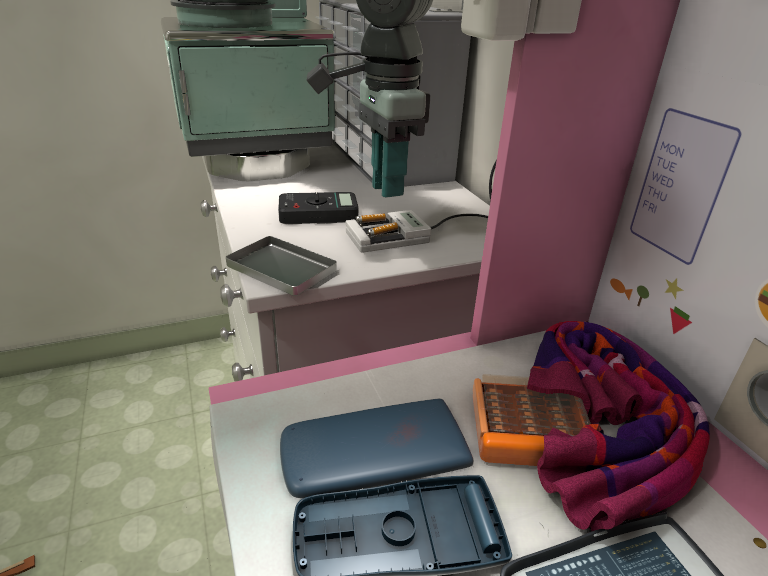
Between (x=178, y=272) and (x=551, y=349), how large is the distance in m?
1.309

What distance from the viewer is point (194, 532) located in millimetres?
1163

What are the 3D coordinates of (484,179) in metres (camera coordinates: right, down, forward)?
(0.169, -0.182, 0.897)

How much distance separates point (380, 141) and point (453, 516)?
0.456 metres

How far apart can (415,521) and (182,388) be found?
50.58 inches

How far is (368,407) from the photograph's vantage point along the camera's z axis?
52.8cm

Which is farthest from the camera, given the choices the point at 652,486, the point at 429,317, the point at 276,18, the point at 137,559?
the point at 137,559

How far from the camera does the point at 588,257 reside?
612 millimetres

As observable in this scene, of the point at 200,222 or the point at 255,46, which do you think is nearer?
the point at 255,46

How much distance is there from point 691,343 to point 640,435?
0.423 feet

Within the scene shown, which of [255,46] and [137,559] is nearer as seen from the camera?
[255,46]

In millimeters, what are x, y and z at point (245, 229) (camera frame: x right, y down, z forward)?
(-199, -84, 769)

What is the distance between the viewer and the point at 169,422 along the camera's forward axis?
143.3 cm

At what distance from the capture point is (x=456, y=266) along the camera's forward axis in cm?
70.2

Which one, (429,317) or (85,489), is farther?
(85,489)

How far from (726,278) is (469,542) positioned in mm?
329

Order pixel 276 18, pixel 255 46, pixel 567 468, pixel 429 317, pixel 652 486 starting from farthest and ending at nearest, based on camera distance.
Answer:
pixel 276 18
pixel 255 46
pixel 429 317
pixel 567 468
pixel 652 486

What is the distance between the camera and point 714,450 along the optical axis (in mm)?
496

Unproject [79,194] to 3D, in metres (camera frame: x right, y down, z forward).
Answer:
(-0.794, -0.244, 1.391)

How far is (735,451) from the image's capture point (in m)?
0.496

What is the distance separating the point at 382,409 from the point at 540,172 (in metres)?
0.278

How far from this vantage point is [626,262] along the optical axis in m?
0.595

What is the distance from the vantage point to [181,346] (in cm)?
171.1
